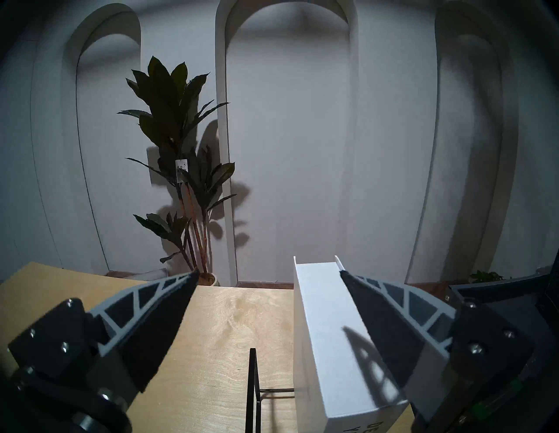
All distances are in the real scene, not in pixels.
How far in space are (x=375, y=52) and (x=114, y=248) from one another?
2.462m

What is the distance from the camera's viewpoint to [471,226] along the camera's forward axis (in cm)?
147.5

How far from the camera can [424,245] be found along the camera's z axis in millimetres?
1558

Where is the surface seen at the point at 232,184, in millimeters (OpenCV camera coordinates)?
(-300, -221, 1529)

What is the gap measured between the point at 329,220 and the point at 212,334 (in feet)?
4.191

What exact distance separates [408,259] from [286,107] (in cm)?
133.1

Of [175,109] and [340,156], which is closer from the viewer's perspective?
[175,109]

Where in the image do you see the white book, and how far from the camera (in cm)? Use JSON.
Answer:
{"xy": [326, 332], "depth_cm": 13.9}

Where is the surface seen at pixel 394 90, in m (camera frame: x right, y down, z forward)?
(0.682, -0.702, 1.080)

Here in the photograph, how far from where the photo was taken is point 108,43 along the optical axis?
1218 millimetres

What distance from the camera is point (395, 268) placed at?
56.24 inches

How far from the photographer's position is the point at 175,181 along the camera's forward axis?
119.0 cm

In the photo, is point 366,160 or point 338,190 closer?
point 366,160

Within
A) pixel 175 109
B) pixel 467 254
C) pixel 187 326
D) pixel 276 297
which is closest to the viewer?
pixel 187 326

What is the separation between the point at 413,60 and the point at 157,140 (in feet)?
4.869

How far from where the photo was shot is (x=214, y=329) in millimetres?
432

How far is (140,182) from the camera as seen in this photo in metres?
1.556

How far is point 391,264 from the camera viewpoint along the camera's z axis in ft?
4.666
